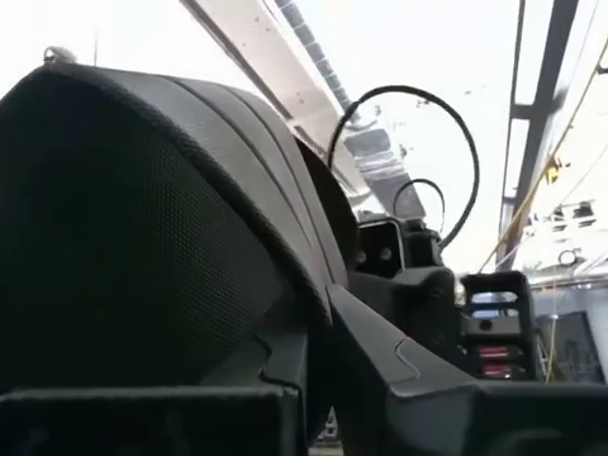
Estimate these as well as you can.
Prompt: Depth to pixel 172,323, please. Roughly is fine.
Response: Roughly 9 cm from the viewpoint.

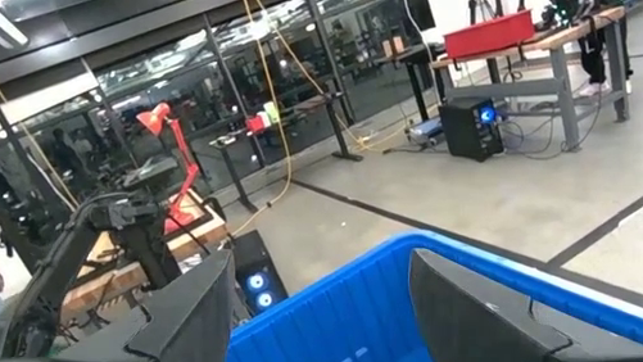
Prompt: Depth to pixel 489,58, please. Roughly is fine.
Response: Roughly 346 cm from the viewpoint.

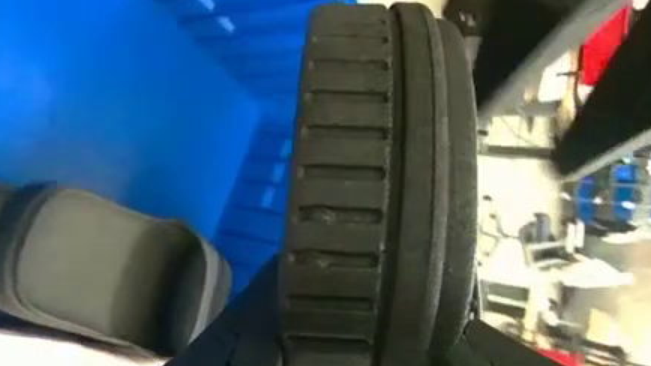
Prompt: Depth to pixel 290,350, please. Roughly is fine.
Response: Roughly 7 cm from the viewpoint.

